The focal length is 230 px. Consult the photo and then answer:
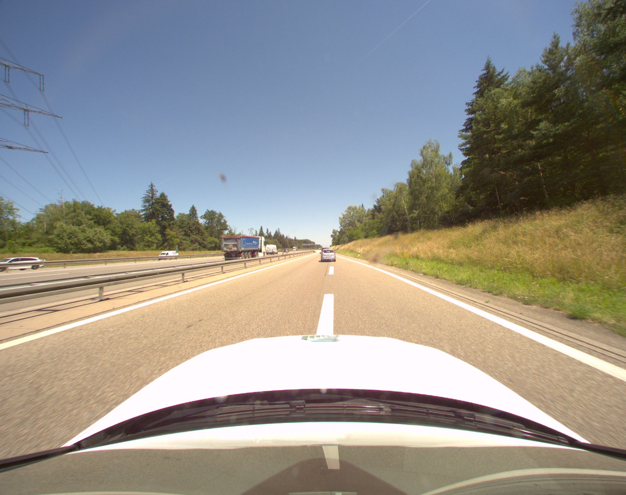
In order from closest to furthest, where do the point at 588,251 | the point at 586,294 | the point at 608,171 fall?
the point at 586,294, the point at 588,251, the point at 608,171

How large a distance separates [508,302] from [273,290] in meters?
7.09

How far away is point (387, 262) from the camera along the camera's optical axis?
1986cm

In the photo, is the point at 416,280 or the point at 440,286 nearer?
the point at 440,286

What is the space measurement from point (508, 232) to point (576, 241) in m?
4.96

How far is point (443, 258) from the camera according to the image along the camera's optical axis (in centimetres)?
1490

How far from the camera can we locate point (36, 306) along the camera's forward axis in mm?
6664

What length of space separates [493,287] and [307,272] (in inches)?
388

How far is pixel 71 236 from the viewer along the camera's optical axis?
5389cm

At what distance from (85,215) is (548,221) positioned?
3626 inches

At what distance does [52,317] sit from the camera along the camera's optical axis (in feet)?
18.0

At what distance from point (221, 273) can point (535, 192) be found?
2432cm

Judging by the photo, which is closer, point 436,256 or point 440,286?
point 440,286

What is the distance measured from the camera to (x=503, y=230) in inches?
513

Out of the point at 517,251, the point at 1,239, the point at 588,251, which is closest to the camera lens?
the point at 588,251

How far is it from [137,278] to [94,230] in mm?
71726

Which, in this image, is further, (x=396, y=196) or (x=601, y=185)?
(x=396, y=196)

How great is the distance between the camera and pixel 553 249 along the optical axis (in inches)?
325

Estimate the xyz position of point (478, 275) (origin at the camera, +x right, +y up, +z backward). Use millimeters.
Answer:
(6581, -1198, -9584)

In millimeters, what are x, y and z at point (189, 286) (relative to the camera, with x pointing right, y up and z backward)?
(-5350, -1679, -9802)

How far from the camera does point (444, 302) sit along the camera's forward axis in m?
6.41

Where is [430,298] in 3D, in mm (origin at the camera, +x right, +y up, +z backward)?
(3382, -1532, -6978)

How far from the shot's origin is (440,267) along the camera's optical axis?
43.0 ft
